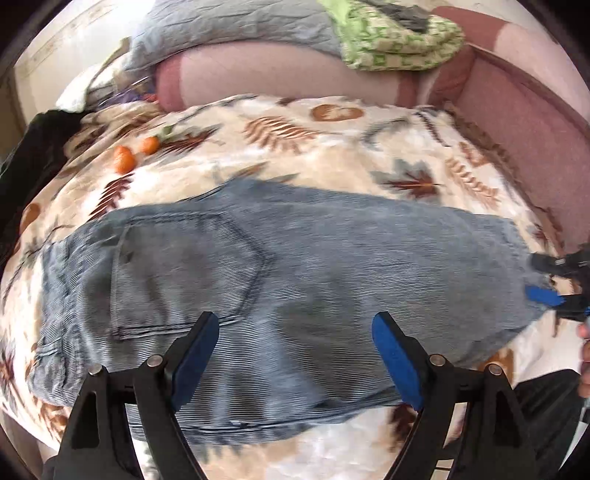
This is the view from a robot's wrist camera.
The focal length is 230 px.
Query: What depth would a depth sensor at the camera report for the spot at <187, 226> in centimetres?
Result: Roughly 18.7 cm
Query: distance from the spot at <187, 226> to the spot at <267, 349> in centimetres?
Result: Roughly 12.6 cm
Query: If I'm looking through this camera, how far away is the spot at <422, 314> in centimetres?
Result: Roughly 15.8 cm
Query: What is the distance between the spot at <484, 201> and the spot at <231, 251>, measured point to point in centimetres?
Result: Roughly 41.5 cm
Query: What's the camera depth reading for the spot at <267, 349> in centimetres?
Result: Roughly 14.0 cm
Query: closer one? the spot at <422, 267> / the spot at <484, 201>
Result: The spot at <422, 267>
